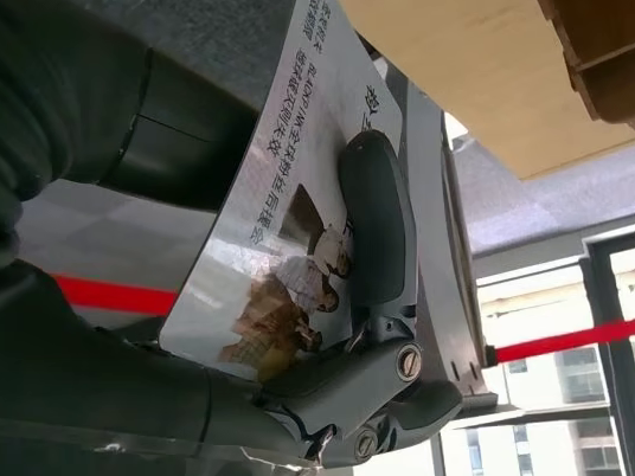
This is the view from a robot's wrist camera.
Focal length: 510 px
Less than 120 millimetres between the lens and the surface at (629, 64)? Yes or no?
=> No
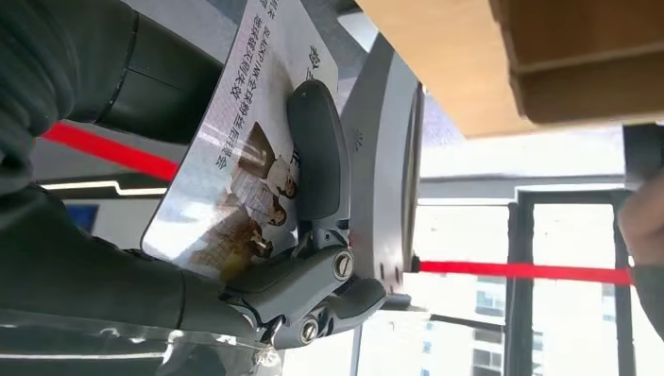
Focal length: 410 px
Less than 360 millimetres between the lens and the surface at (585, 25)? Yes or no?
=> Yes
